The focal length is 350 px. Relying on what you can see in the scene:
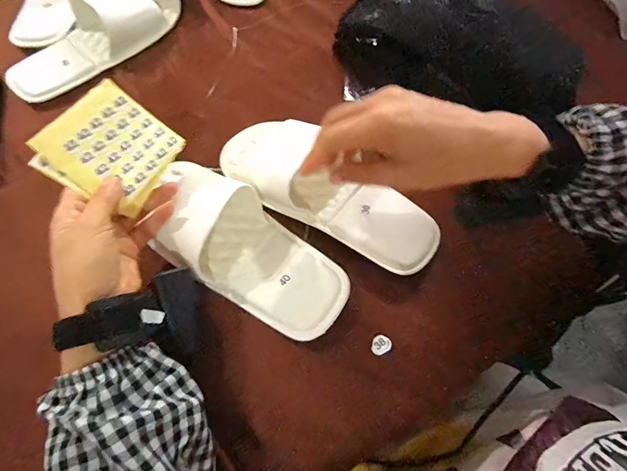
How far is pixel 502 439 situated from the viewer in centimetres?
35.0

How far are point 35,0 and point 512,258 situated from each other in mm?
721

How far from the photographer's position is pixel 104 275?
0.852ft

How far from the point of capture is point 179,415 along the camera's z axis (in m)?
0.241

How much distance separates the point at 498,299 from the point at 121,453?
0.407 meters

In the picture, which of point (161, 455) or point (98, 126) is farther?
point (98, 126)

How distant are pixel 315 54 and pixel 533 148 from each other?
31.8cm

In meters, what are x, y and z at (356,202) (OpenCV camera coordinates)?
(0.042, -0.032, 0.345)

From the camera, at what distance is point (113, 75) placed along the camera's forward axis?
442 mm

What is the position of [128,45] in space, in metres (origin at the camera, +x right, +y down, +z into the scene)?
(-0.231, -0.238, 0.443)

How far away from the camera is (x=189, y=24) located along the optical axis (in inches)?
18.93

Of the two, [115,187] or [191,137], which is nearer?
[115,187]

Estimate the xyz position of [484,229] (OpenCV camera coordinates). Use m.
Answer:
(0.207, -0.008, 0.428)

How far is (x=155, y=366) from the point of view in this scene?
257mm

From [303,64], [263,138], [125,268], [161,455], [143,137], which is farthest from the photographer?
[303,64]

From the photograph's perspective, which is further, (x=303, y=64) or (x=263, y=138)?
(x=303, y=64)

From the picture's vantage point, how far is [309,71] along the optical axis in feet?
1.464

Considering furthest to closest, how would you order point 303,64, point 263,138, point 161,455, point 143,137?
point 303,64
point 263,138
point 143,137
point 161,455

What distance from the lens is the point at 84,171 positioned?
0.297 meters

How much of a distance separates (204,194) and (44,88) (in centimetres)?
28.4

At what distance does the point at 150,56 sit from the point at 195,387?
0.416 meters

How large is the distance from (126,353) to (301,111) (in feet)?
1.030

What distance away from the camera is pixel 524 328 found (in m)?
0.421
